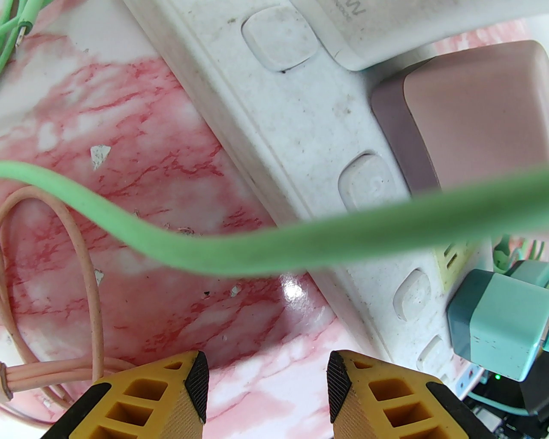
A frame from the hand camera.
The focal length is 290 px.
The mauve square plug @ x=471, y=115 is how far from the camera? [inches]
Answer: 1.6 inches
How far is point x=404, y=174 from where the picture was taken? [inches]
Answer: 2.7 inches
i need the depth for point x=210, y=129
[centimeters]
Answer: 8.1 centimeters
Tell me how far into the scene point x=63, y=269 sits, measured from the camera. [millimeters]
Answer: 71 millimeters
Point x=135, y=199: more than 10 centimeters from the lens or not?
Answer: No
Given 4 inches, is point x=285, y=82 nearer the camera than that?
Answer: Yes
